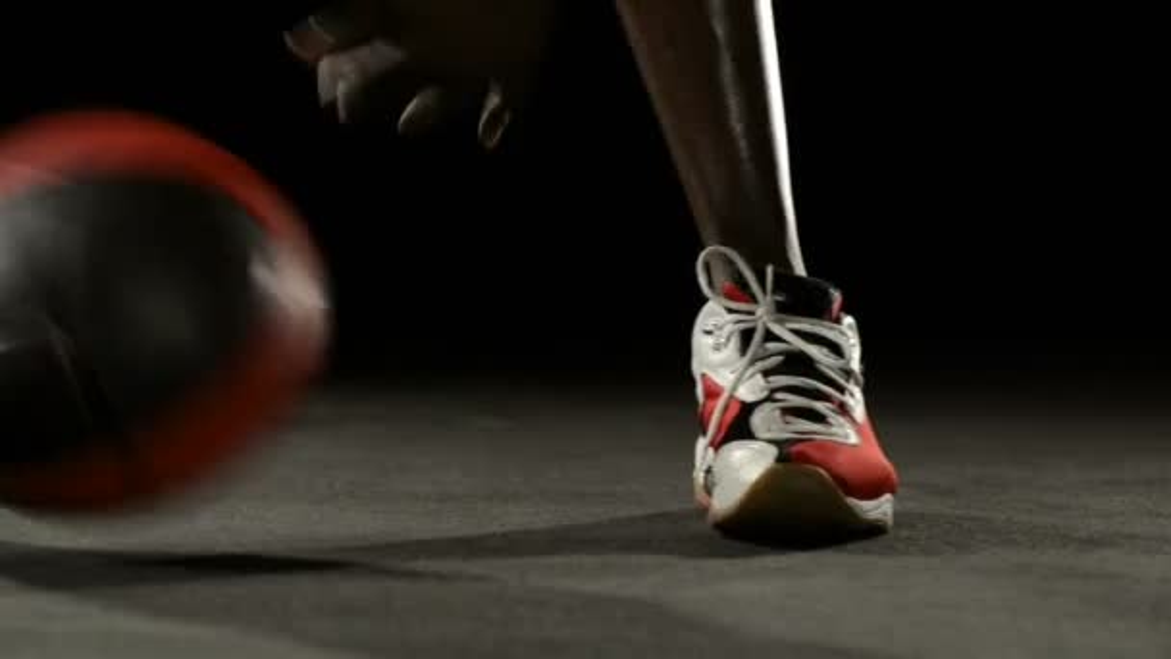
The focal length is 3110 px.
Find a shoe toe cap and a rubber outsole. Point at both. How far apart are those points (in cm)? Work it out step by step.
Shoe toe cap: at (850, 465), depth ≈ 183.9 cm
Rubber outsole: at (800, 509), depth ≈ 181.0 cm
Difference across the image ≈ 4.0 cm
Depth difference = 183.9 - 181.0 = 2.9 cm
Total distance = √(difference across the image² + depth difference²) = √(4.0² + 2.9²) = 4.9 cm
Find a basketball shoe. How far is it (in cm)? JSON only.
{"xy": [784, 409], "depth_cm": 188.0}
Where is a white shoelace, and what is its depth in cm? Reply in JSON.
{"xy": [779, 353], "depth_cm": 189.7}
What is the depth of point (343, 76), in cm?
168.4
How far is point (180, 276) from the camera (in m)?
1.71
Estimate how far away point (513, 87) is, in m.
1.67
